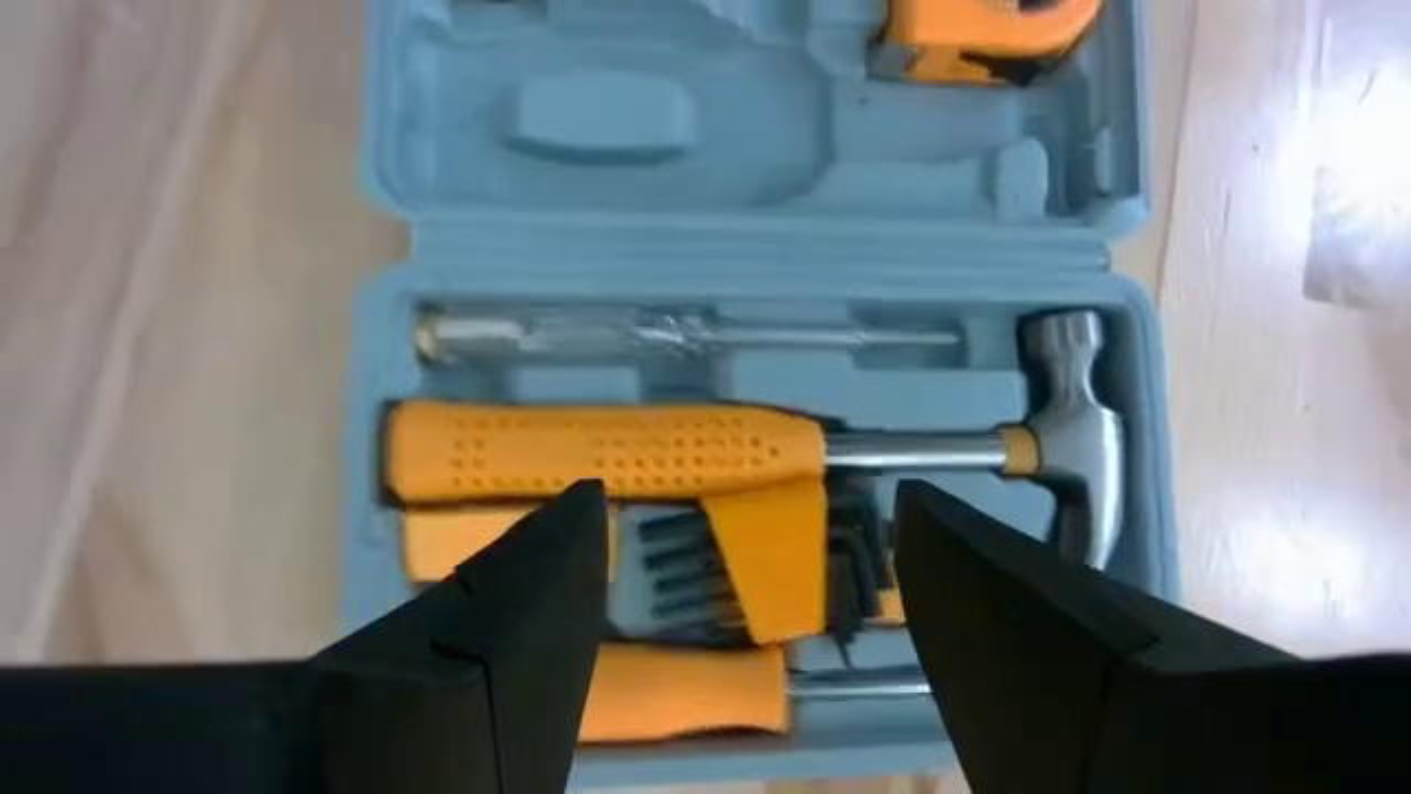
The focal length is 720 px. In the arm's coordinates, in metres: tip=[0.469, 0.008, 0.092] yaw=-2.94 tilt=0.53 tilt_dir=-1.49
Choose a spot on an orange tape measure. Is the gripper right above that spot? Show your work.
Orange tape measure: at (953, 40)
Going straight down, the gripper lands at: (728, 520)
Offset right in the picture ≈ 0.057 m
Offset up in the picture ≈ 0.122 m
Picture right, in the arm's axes = (cos(yaw), sin(yaw)) = (cos(-2.94), sin(-2.94)) = (-0.980, -0.200)
Picture up, in the arm's axes = (-sin(yaw), cos(yaw)) = (0.200, -0.980)
Move = offset right × picture right + offset up × picture up = 0.057 × (-0.980, -0.200) + 0.122 × (0.200, -0.980) = (-0.031, -0.131) m
Target = tip + move = (0.469, 0.008) + (-0.031, -0.131) = (0.438, -0.123) m
Length of the move = √((-0.031)² + (-0.131)²) = 0.135 m
Lined up (within 0.02 m)? 0.135 ≥ 0.02, so no
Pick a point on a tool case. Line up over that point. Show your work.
Tool case: at (640, 153)
Going straight down, the gripper lands at: (728, 520)
Offset right in the picture ≈ -0.024 m
Offset up in the picture ≈ 0.095 m
Picture right, in the arm's axes = (cos(yaw), sin(yaw)) = (cos(-2.94), sin(-2.94)) = (-0.980, -0.200)
Picture up, in the arm's axes = (-sin(yaw), cos(yaw)) = (0.200, -0.980)
Move = offset right × picture right + offset up × picture up = -0.024 × (-0.980, -0.200) + 0.095 × (0.200, -0.980) = (0.043, -0.088) m
Target = tip + move = (0.469, 0.008) + (0.043, -0.088) = (0.512, -0.080) m
Length of the move = √(0.043² + (-0.088)²) = 0.098 m
Lined up before moving (within 0.02 m)? 0.098 ≥ 0.02, so no
